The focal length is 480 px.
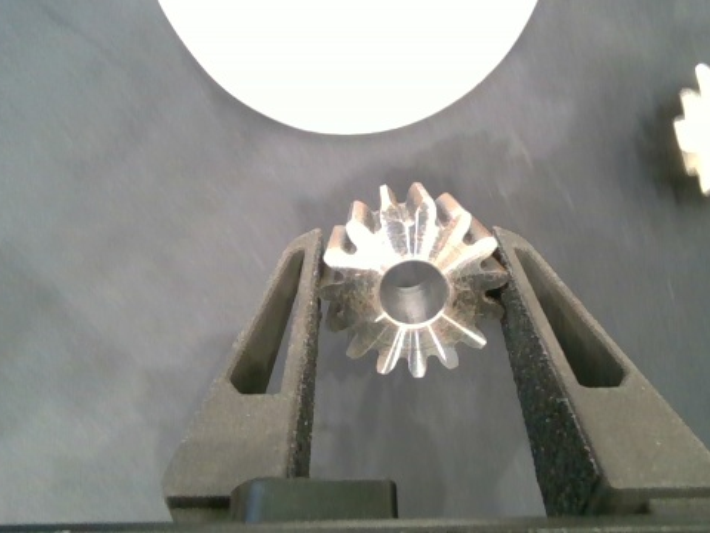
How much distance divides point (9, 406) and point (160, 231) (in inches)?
4.02

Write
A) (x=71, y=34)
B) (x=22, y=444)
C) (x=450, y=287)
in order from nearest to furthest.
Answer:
1. (x=450, y=287)
2. (x=71, y=34)
3. (x=22, y=444)

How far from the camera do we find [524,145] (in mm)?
169

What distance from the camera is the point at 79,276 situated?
0.193 metres

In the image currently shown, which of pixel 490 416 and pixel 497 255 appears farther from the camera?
pixel 490 416

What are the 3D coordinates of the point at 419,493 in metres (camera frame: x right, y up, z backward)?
(0.026, -0.091, -0.191)

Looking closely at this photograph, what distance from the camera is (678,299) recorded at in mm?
171

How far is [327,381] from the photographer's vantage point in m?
0.188

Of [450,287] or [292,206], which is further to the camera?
[292,206]

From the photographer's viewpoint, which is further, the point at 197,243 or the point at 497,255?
the point at 197,243

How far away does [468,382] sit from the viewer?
0.182 m

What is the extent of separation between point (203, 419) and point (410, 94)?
0.130m

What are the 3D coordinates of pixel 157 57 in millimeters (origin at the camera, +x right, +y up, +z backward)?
(-72, 77, -176)

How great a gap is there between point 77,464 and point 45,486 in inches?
0.75

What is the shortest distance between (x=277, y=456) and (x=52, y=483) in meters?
0.195

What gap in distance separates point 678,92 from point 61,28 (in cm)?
22.2

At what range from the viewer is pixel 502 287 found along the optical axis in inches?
4.18

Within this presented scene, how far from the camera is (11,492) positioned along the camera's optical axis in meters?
0.209

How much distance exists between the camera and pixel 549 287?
96 mm

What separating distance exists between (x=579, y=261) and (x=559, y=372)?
10.8 cm

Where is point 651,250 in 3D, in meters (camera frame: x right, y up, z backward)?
(0.107, 0.006, -0.169)

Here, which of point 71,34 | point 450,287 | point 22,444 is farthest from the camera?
point 22,444

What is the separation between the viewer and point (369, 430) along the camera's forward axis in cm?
18.9
